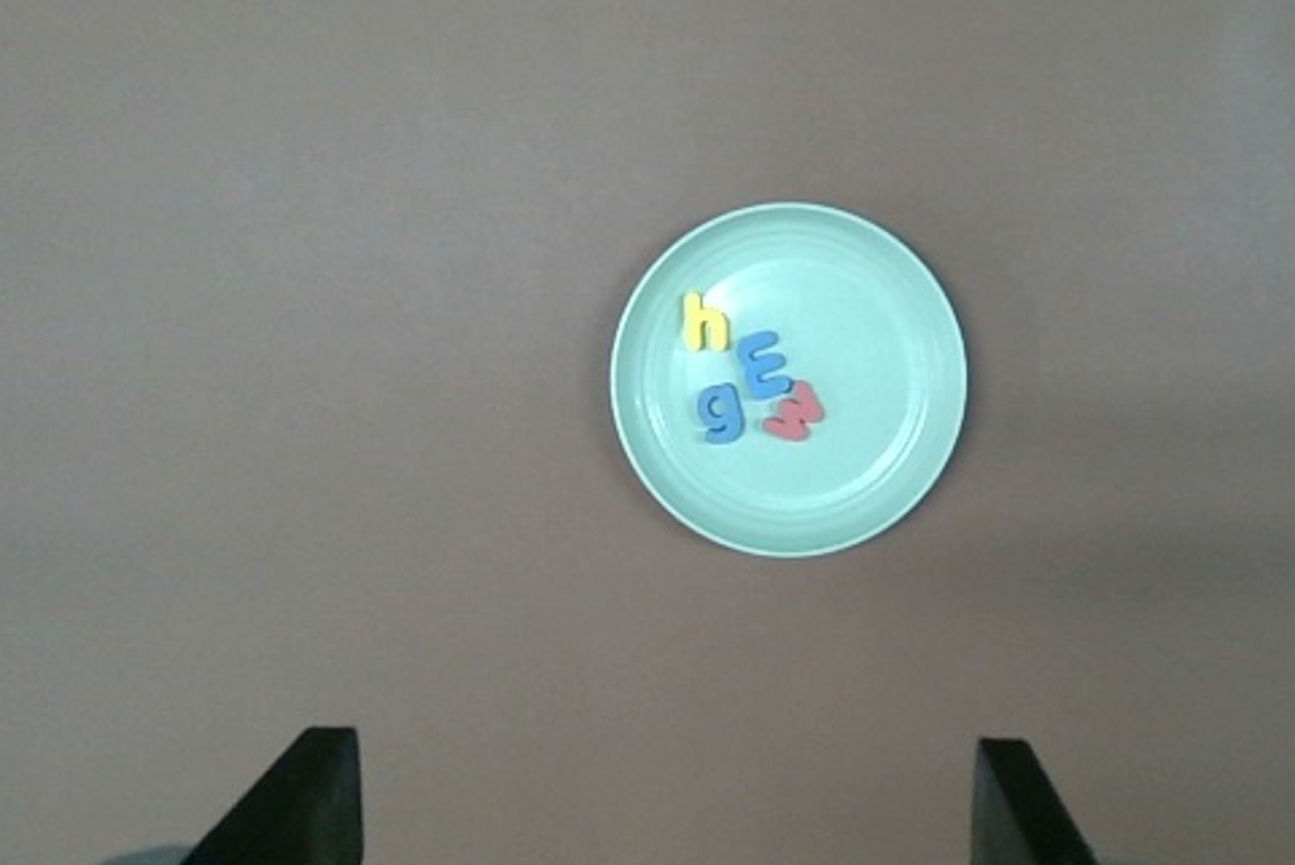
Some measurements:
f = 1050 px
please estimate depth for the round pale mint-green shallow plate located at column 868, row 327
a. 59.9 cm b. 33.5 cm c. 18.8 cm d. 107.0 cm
a.

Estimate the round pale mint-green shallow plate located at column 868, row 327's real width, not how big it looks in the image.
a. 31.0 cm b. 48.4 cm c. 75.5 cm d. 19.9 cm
d.

